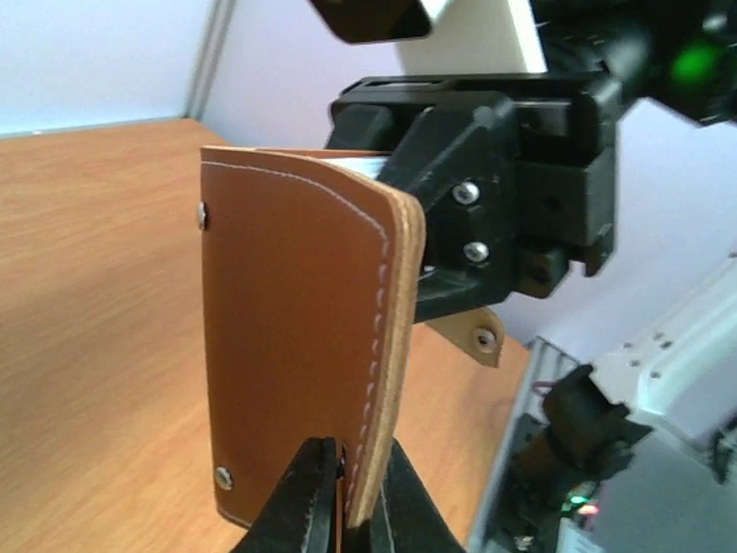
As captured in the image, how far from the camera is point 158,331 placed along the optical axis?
1.609ft

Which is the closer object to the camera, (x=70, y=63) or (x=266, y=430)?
(x=266, y=430)

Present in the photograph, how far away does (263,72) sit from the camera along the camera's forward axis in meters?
0.858

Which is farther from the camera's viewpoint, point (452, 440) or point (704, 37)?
point (452, 440)

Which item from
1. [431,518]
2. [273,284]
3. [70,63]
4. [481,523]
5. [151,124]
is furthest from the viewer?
[151,124]

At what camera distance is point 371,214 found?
75 mm

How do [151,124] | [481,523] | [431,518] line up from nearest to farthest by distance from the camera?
[431,518]
[481,523]
[151,124]

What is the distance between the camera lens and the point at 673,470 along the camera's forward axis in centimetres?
69.3

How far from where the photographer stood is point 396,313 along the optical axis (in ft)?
0.232

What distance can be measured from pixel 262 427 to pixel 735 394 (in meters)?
0.823

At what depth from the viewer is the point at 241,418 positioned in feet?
0.401

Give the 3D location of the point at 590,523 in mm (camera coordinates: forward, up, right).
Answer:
(543, -260, 233)

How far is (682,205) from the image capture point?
684 millimetres

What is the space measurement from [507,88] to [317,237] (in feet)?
0.342

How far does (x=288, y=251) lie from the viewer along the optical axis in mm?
97

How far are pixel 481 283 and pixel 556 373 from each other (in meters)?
0.657

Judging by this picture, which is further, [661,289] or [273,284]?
[661,289]

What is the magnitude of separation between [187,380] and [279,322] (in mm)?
398

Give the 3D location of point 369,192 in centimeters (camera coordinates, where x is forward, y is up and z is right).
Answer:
(7.6, 1.2, 0.0)

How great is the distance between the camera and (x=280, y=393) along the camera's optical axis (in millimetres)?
108

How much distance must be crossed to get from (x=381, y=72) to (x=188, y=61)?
0.343 metres

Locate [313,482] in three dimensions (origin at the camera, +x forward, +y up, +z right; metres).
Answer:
(0.074, -0.030, -0.008)

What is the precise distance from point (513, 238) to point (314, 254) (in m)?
0.097
